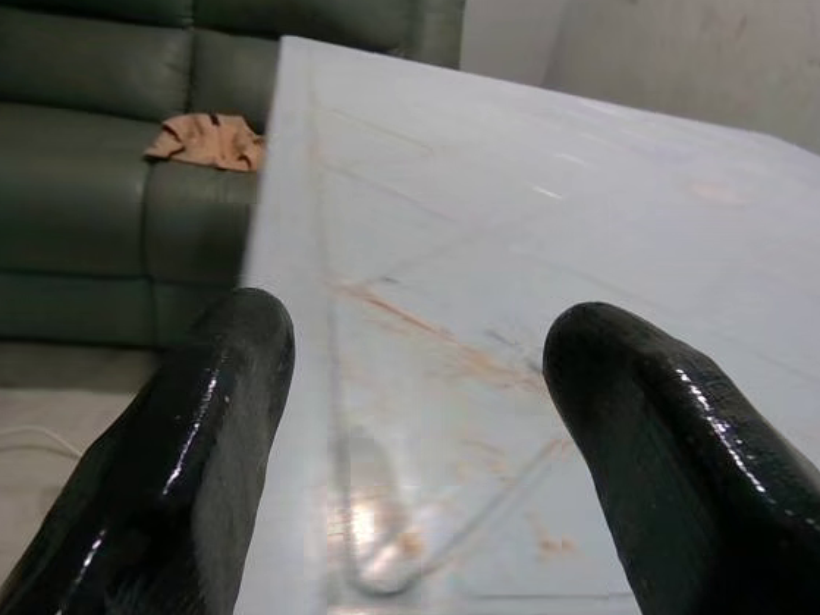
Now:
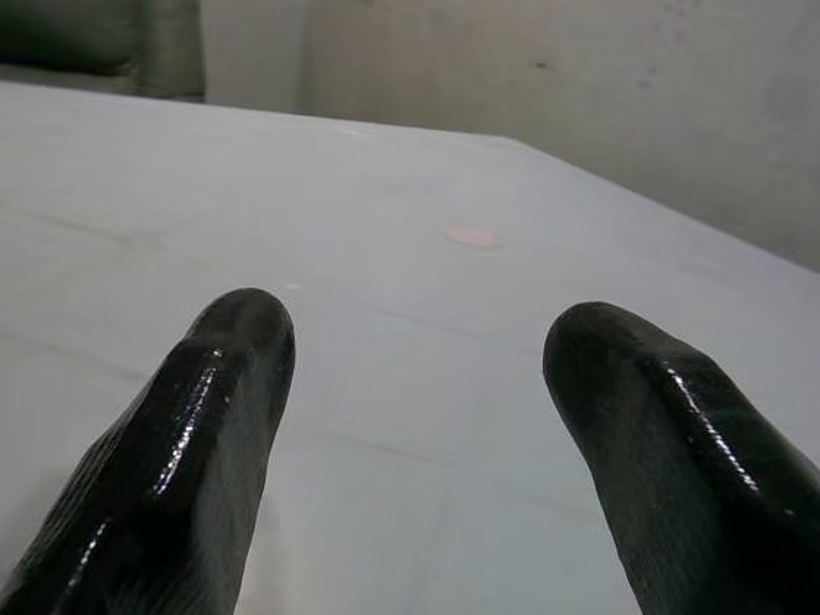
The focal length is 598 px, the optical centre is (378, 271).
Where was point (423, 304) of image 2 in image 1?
[669, 229]
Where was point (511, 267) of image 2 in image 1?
[756, 225]
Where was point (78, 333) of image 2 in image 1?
[412, 192]
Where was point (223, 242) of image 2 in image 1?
[502, 164]
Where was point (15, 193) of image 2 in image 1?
[352, 113]
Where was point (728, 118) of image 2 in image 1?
out of view
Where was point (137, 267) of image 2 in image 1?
[442, 167]
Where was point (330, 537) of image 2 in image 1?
hidden
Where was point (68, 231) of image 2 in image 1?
[392, 139]
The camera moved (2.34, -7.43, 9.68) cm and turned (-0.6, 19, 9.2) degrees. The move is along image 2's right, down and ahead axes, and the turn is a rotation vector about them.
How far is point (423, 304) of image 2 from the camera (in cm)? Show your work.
In image 1: (669, 229)
Lens distortion: small
With the camera's turn undone = (669, 229) rotated by (0.6, -19, -9.2) degrees = (442, 200)
Shift in y = 200 − 304 = -104 px
Pixels from centre = 200 − 271 = -71 px
Depth = (focal length × move down − pixels from centre × move ahead) / shift = (598 × (-7.43) − (-71) × 9.68) / (-104) = (-4443.14 − (-687.28)) / (-104) = -3755.86 / (-104) = 36.1 cm
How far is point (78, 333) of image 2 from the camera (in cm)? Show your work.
In image 1: (412, 192)
Lens distortion: small
With the camera's turn undone = (412, 192) rotated by (0.6, -19, -9.2) degrees = (196, 194)
Shift in y = 194 − 333 = -139 px
Pixels from centre = 194 − 271 = -77 px
Depth = (focal length × move down − pixels from centre × move ahead) / shift = (598 × (-7.43) − (-77) × 9.68) / (-139) = (-4443.14 − (-745.36)) / (-139) = -3697.78 / (-139) = 26.6 cm
